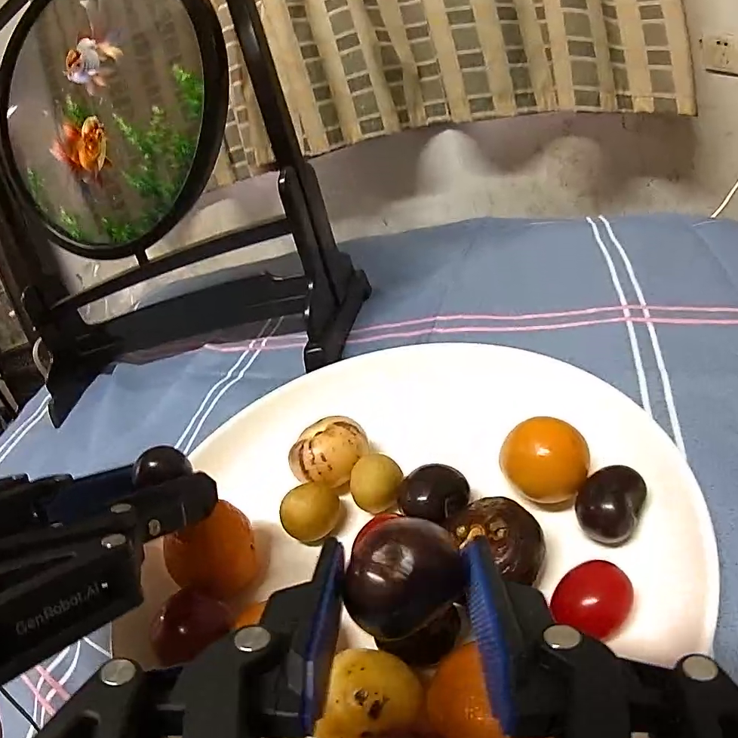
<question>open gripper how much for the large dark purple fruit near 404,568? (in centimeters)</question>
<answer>Approximately 3.1 centimeters</answer>
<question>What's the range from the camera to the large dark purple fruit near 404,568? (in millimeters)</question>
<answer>Approximately 105 millimeters</answer>
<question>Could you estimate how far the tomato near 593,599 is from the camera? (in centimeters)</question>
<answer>Approximately 13.7 centimeters</answer>
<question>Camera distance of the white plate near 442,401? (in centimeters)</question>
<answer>Approximately 24.8 centimeters</answer>
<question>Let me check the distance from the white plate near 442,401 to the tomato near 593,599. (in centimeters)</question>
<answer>Approximately 13.8 centimeters</answer>
